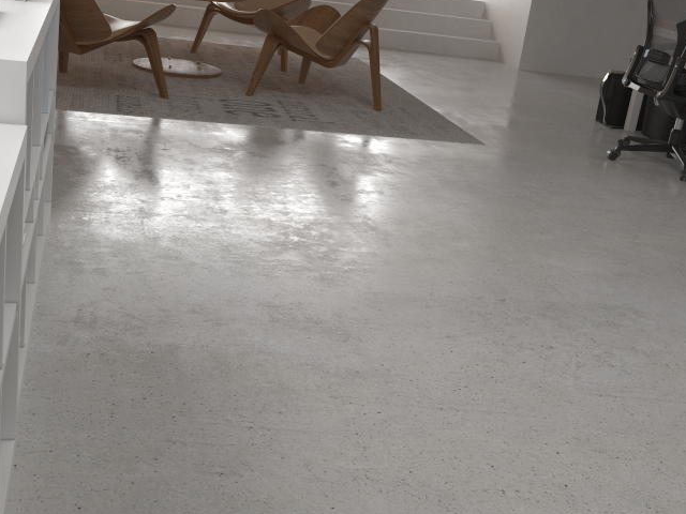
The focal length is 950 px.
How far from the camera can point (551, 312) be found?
311 cm

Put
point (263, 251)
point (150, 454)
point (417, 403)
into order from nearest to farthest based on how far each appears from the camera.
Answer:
point (150, 454) → point (417, 403) → point (263, 251)

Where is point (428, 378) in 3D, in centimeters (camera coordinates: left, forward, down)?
(-23, 253, 32)

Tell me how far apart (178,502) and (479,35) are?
27.6 ft

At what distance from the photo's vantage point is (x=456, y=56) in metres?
9.29

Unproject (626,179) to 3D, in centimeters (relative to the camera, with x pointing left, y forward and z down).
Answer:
(-154, 513, -42)

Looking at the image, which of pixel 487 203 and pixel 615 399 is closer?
pixel 615 399

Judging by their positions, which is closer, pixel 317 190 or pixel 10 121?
pixel 10 121

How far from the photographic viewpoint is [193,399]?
2.25 m

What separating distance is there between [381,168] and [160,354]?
2.36 meters

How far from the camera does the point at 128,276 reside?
2903mm

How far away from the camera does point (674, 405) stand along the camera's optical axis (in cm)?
259

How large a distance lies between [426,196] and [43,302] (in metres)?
2.04

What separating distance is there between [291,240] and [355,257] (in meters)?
0.25

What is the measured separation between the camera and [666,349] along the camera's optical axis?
2949 millimetres

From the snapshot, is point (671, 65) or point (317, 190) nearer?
point (317, 190)

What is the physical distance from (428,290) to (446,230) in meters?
0.70

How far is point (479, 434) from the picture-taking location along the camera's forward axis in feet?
7.51

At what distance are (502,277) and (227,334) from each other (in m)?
1.16

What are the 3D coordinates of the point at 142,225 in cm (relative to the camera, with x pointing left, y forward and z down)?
(71, 336, -11)

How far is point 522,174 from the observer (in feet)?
16.1

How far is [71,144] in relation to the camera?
168 inches

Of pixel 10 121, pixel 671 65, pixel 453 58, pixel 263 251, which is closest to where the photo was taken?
pixel 10 121
